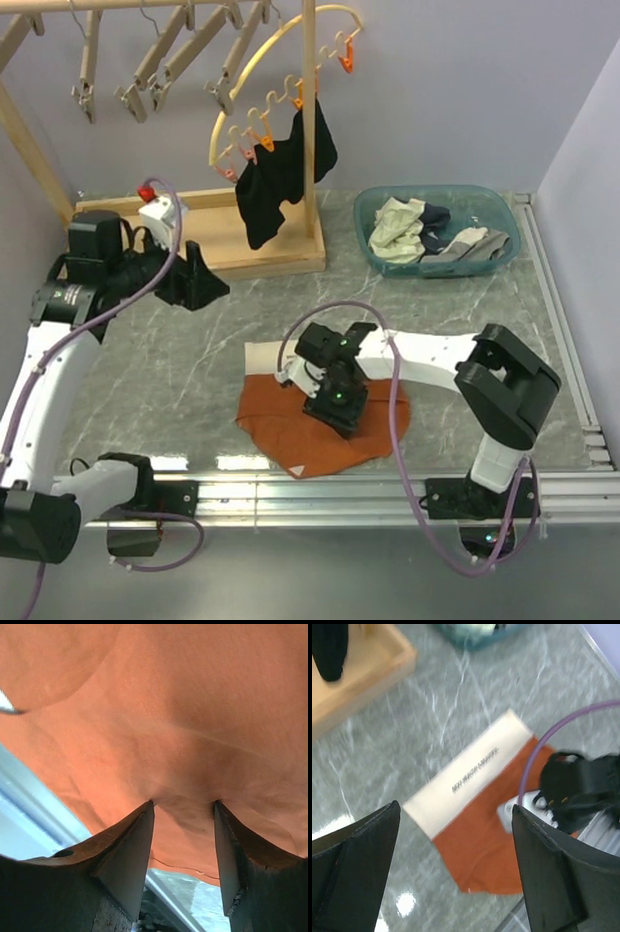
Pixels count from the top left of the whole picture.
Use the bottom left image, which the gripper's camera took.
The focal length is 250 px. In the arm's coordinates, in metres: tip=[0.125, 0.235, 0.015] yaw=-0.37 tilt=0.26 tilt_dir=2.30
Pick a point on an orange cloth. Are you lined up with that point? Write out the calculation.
Orange cloth: pixel (206, 707)
Spot straight below the gripper: (184, 803)
Gap right in the image ≈ 0.011 m
Gap up in the image ≈ 0.063 m
Image right, in the arm's axes = (cos(yaw), sin(yaw)) = (cos(-0.37), sin(-0.37)) = (0.932, -0.362)
Image up, in the arm's axes = (-sin(yaw), cos(yaw)) = (0.362, 0.932)
Move = gap right × image right + gap up × image up = 0.011 × (0.932, -0.362) + 0.063 × (0.362, 0.932) = (0.033, 0.055) m
Target = tip + move = (0.125, 0.235) + (0.033, 0.055) = (0.158, 0.290) m
Distance to move = √(0.033² + 0.055²) = 0.064 m
Lined up (within 0.02 m)? 0.064 ≥ 0.02, so no
